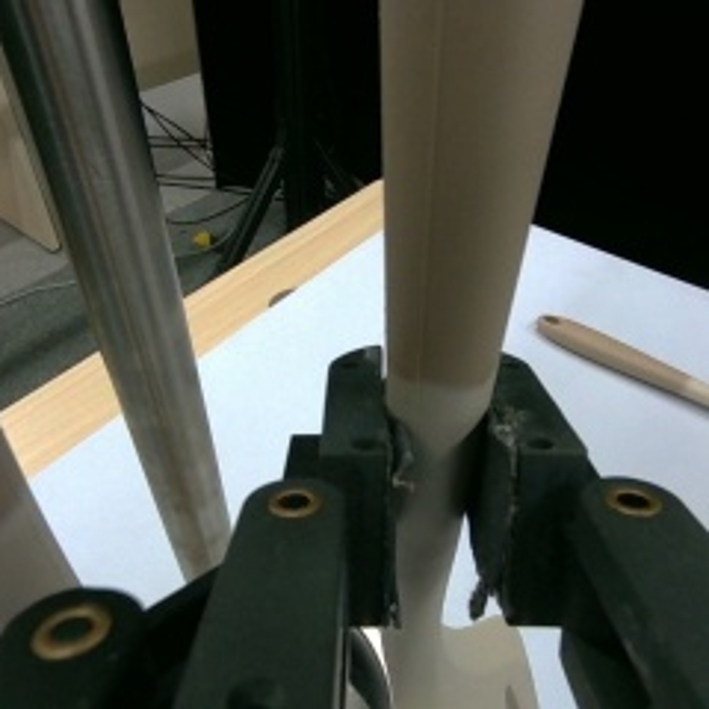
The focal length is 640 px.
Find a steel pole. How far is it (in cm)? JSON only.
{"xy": [113, 267], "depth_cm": 11.4}
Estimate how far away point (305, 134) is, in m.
1.554
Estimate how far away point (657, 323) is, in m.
0.527
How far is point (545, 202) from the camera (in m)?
1.361
